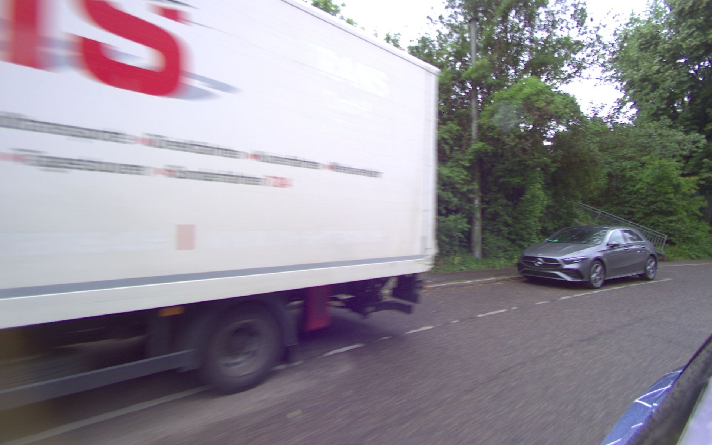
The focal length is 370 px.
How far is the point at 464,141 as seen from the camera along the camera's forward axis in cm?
1340

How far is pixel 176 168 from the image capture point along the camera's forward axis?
2596 millimetres

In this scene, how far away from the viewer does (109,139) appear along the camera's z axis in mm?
2339

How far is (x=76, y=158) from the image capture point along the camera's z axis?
219 cm

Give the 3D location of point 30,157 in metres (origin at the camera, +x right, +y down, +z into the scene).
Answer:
(-1.82, -0.33, 2.09)

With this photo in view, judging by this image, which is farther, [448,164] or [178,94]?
[448,164]

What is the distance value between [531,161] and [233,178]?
11.9 meters

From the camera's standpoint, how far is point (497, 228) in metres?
13.3

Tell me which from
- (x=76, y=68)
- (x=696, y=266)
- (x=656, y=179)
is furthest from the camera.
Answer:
(x=656, y=179)

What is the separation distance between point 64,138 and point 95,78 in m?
0.41

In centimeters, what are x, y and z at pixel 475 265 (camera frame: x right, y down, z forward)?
(398, 146, 1179)

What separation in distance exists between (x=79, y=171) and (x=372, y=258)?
8.58ft

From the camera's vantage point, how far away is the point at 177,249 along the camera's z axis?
2621mm

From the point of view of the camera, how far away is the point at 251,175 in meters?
2.95

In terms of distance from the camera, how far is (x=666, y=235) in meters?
17.5

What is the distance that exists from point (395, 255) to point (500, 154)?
41.6 ft

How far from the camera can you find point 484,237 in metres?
13.4

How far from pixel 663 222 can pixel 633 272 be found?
11.7 metres

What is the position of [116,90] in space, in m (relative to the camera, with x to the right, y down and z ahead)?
(-1.51, -0.79, 2.36)

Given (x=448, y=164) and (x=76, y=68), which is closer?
(x=76, y=68)

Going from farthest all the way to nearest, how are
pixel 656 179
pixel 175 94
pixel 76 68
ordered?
pixel 656 179 → pixel 175 94 → pixel 76 68

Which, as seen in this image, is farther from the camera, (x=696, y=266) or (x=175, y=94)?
(x=696, y=266)

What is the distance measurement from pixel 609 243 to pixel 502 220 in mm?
4368
